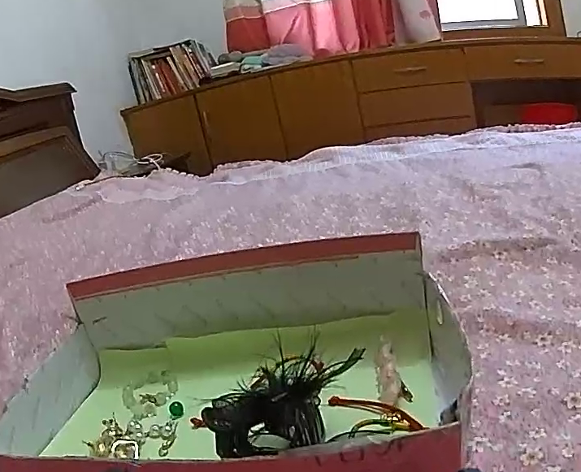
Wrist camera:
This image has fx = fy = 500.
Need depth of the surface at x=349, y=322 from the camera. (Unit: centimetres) 34.1 cm
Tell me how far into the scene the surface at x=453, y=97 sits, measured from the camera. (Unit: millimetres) 2119 mm
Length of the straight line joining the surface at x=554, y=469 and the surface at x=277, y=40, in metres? 2.560 m
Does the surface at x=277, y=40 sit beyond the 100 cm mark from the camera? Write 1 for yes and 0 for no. 1
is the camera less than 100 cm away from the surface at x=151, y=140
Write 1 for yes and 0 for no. 0
